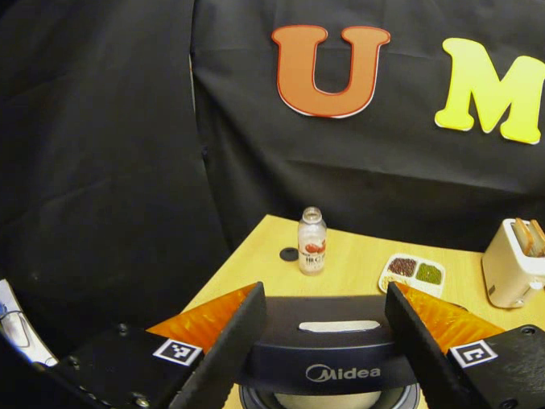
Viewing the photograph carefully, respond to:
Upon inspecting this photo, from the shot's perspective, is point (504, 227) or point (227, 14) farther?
point (227, 14)

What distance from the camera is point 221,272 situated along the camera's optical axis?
0.60m

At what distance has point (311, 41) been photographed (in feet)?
1.69

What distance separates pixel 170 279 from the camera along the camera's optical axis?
90.8cm

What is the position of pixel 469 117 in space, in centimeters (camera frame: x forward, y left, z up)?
(46.3, -47.9, 24.4)

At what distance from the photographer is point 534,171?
42.5 centimetres

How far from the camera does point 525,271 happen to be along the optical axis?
292 mm

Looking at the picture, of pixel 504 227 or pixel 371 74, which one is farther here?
pixel 371 74

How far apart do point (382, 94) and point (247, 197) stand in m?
0.57

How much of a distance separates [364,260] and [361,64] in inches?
21.63

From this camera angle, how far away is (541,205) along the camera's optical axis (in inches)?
17.45

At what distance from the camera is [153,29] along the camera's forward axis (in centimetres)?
48.5

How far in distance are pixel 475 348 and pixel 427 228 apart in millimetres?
733

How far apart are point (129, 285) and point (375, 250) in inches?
32.95

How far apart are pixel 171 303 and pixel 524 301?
1.16 meters

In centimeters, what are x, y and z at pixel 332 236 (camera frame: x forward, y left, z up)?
(68.4, -16.2, -10.0)

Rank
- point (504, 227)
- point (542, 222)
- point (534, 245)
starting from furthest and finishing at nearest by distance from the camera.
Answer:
point (542, 222) → point (504, 227) → point (534, 245)

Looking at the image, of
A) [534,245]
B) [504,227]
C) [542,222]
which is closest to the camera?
[534,245]

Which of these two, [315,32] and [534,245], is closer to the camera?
[534,245]

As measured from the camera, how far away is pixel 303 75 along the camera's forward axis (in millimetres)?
576

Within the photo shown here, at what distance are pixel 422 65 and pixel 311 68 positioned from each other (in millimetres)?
278

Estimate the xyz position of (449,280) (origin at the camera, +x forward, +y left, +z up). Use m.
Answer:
(0.478, -0.401, -0.220)

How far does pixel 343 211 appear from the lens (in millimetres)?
751
